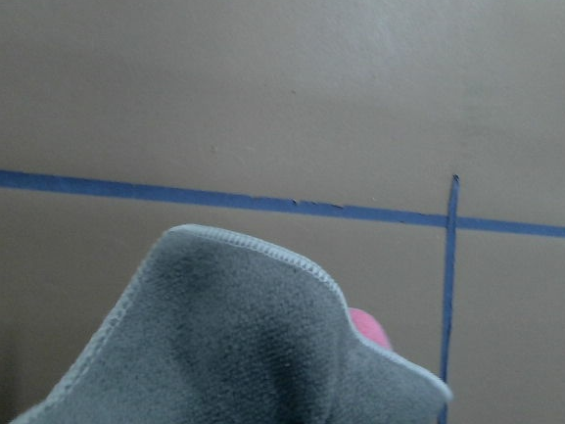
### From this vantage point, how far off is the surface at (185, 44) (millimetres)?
~296 millimetres.

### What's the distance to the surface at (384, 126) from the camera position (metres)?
~0.346 metres.

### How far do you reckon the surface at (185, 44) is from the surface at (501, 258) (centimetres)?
~29.9 centimetres.

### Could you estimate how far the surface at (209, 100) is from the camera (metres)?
~0.300 metres.

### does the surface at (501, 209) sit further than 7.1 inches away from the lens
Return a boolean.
True

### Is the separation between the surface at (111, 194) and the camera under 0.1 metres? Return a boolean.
False

